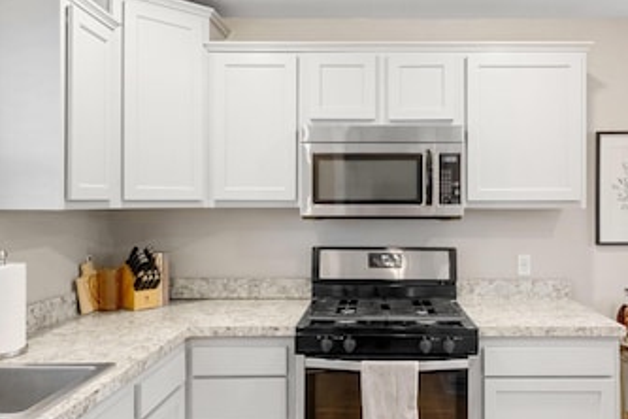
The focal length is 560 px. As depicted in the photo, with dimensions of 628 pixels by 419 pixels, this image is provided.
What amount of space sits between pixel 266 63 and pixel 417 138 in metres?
0.83

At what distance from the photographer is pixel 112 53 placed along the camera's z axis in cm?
245

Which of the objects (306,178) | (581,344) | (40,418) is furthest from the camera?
(306,178)

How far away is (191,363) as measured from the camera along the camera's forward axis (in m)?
2.43

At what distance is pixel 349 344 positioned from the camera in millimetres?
2281

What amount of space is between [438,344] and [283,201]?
40.8 inches

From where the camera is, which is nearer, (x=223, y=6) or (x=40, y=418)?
(x=40, y=418)

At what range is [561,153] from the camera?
2589mm

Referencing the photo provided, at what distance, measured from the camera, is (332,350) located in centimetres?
229

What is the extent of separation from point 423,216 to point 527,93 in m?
0.79

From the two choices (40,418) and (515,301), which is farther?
(515,301)

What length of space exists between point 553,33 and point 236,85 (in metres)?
1.70

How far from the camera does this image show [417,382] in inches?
88.1

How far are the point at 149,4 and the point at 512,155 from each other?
1810 millimetres

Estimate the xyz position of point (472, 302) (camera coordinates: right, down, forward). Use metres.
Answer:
(0.82, 0.48, 2.78)

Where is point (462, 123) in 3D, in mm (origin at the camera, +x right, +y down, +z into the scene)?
(735, -419, 2646)

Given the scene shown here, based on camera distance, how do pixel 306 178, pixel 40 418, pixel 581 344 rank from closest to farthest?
pixel 40 418 → pixel 581 344 → pixel 306 178

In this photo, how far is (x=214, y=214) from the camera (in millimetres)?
3110

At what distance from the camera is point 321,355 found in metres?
2.31

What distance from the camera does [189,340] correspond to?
243 cm

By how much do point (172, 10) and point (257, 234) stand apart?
3.87 feet

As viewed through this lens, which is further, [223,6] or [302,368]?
[223,6]

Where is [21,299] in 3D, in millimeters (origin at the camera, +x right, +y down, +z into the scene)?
(-963, 301, 2036)
